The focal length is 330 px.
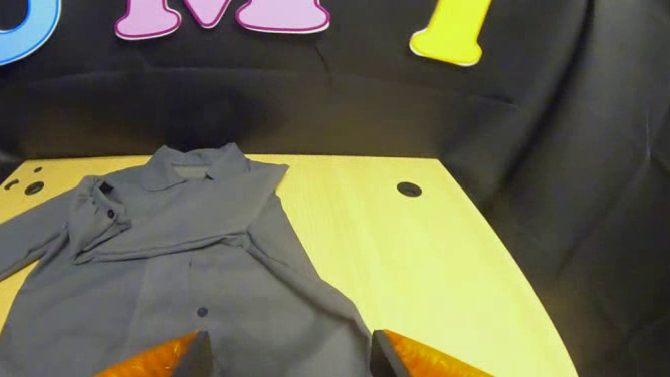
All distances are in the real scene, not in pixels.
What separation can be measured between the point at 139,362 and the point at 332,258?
0.399 meters

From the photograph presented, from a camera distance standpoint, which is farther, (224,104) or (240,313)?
(224,104)

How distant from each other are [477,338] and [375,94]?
1.699 feet

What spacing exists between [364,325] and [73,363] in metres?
0.376

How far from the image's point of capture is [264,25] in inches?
17.81

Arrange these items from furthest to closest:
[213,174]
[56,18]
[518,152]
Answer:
[518,152]
[213,174]
[56,18]

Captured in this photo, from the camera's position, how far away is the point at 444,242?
54.8 cm

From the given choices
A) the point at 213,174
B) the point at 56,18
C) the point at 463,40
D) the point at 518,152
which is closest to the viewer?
the point at 56,18

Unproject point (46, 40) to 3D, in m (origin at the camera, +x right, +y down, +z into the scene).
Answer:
(-0.501, -0.321, 0.339)

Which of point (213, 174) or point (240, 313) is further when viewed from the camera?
point (213, 174)

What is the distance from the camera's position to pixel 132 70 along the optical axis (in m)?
0.459

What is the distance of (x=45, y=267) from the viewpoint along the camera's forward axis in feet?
1.125

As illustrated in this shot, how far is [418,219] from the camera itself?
1.956ft

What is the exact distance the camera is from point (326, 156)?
75.0 cm

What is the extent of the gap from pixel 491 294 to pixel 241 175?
0.513 metres

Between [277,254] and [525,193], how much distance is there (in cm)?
61.4

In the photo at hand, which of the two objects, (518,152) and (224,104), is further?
(518,152)

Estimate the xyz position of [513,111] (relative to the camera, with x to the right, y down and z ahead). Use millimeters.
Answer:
(433, -207, 665)

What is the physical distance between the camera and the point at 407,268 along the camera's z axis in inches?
18.98

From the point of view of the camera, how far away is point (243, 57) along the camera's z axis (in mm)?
497

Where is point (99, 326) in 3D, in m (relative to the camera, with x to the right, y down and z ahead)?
(-0.298, 0.204, 0.296)

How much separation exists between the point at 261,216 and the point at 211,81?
0.293 m

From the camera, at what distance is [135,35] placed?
39.8 centimetres
